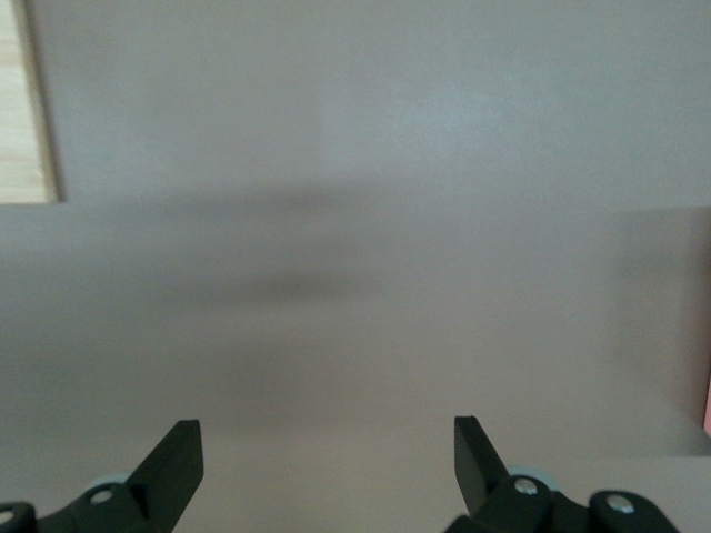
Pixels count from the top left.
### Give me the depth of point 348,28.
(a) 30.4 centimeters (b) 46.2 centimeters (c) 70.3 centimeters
b

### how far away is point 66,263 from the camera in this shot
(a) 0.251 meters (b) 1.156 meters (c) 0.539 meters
c

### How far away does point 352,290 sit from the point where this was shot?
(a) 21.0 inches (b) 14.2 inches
a

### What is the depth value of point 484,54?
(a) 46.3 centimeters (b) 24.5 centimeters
a

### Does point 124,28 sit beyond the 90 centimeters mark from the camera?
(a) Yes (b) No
b

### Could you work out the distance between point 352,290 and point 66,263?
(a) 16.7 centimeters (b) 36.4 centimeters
b

